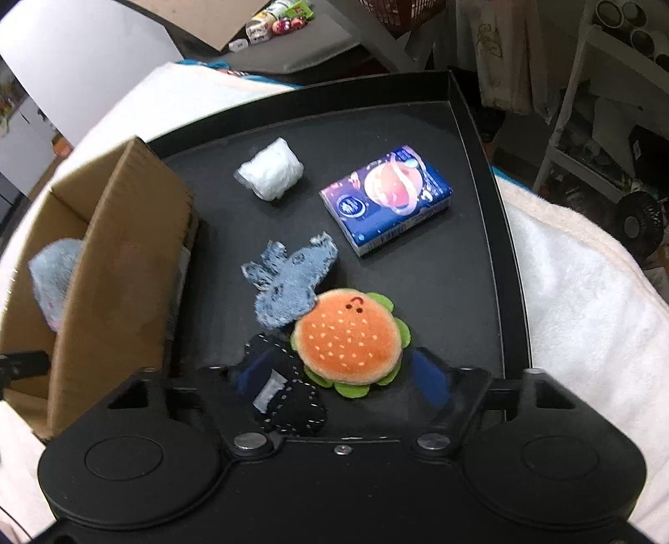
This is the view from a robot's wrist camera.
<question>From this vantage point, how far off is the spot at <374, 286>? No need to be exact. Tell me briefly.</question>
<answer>The spot at <374, 286> is at a depth of 19cm.</answer>
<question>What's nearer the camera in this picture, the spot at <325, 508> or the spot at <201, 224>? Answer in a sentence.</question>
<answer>Of the spot at <325, 508> and the spot at <201, 224>, the lower depth value goes to the spot at <325, 508>.</answer>
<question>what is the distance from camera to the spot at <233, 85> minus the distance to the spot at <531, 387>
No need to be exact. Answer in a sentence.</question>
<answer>The depth gap between the spot at <531, 387> and the farther spot at <233, 85> is 27cm.</answer>
